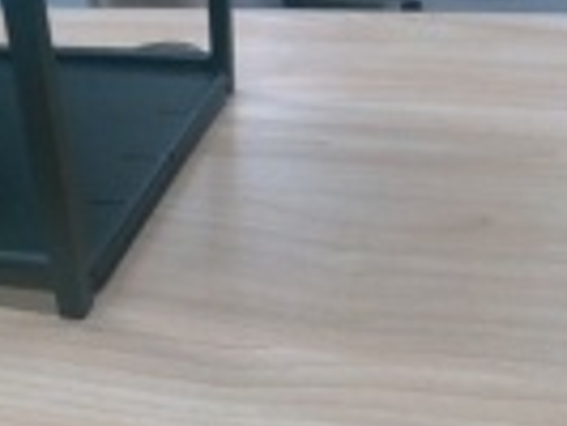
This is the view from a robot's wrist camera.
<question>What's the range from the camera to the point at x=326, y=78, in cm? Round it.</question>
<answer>approximately 58cm</answer>
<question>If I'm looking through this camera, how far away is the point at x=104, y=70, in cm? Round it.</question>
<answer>approximately 55cm</answer>
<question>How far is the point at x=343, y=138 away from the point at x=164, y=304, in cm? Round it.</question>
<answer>approximately 17cm</answer>
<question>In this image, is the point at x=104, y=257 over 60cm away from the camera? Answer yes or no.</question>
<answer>no</answer>
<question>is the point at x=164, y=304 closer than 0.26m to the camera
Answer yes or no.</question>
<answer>no</answer>
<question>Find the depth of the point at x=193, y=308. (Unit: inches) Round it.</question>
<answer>approximately 15in</answer>
